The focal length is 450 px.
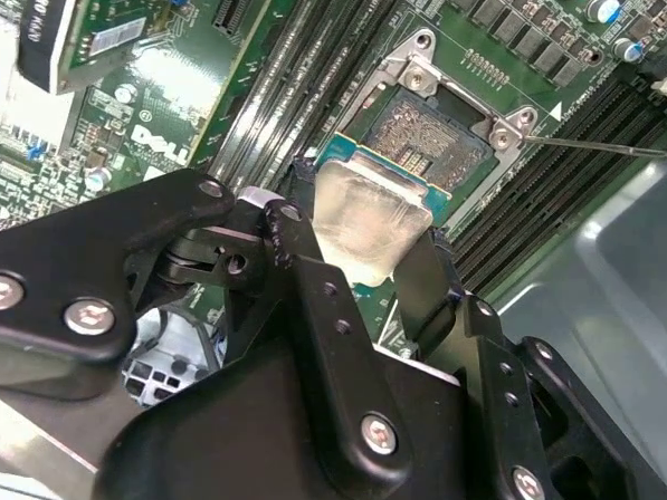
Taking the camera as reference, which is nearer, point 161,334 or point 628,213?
point 628,213

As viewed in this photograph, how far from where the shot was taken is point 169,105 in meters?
0.187

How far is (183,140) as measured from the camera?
19.6 centimetres

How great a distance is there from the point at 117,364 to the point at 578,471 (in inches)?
3.53

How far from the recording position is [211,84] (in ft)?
0.595

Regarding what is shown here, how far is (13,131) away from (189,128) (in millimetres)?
77

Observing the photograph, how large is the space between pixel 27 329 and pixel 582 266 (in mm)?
220

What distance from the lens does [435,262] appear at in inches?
5.43

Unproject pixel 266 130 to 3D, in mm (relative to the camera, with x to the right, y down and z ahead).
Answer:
(-29, -52, 190)

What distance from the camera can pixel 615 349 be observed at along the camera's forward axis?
0.580 ft

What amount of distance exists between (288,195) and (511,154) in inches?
4.61

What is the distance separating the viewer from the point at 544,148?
193 millimetres

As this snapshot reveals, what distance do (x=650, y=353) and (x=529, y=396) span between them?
0.360 ft

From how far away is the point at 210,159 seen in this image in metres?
0.189

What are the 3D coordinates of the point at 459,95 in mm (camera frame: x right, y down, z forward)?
(51, -63, 178)

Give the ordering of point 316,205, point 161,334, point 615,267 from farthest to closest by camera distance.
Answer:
point 161,334 > point 615,267 > point 316,205

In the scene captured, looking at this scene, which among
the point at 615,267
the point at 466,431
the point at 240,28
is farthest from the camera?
the point at 615,267

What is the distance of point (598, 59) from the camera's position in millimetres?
173

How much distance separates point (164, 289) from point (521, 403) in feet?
0.252

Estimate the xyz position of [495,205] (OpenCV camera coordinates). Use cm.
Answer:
(7.6, -2.1, 20.7)

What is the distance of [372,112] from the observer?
184 millimetres

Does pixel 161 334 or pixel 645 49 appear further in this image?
pixel 161 334

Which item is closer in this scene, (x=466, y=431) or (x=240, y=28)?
(x=466, y=431)
